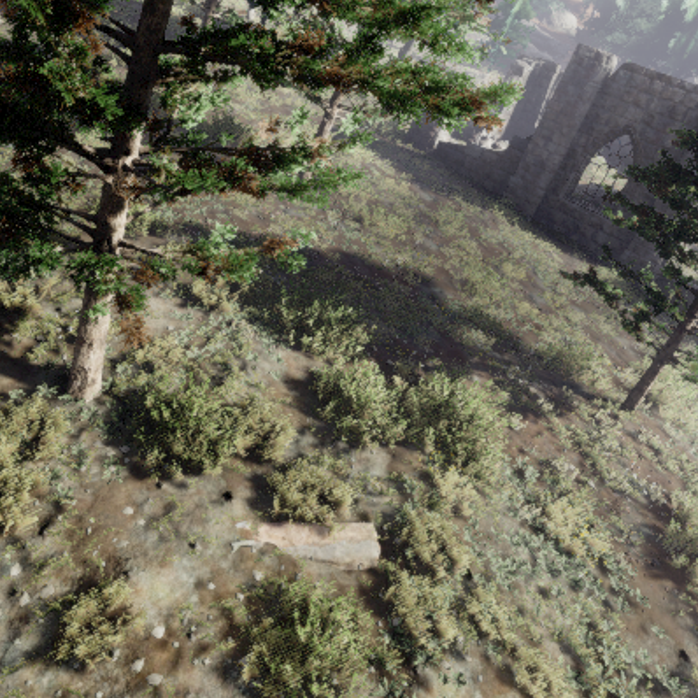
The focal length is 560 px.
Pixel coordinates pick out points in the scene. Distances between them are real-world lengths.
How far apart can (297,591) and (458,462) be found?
3495mm

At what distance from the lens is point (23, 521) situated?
19.8 feet

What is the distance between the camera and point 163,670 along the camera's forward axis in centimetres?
554

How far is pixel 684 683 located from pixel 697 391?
8.17 m

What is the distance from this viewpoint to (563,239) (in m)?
20.1

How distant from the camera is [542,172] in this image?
20.1 metres

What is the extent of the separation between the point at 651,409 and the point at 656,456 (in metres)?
1.84

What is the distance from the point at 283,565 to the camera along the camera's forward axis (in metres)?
6.80

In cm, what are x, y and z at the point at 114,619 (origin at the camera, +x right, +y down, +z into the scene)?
(-222, 250, 571)

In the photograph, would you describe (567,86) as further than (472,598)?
Yes

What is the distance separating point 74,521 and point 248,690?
246 centimetres

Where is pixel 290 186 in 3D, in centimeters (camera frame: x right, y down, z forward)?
(-60, -167, 553)

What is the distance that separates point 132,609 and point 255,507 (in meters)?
1.80

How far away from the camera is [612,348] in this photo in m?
14.9

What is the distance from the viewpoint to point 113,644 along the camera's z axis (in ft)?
18.1

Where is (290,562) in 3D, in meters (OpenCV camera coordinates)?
(-0.68, 2.38, 6.90)

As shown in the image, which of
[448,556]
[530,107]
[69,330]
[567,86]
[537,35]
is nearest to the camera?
[448,556]

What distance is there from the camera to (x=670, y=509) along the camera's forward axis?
10.5 meters

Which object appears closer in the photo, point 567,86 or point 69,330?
point 69,330

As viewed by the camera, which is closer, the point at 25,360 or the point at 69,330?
the point at 25,360

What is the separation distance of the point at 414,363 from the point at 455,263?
5147mm

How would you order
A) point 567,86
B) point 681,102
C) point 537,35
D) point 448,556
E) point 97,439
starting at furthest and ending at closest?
1. point 537,35
2. point 567,86
3. point 681,102
4. point 448,556
5. point 97,439

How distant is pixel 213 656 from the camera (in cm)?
578
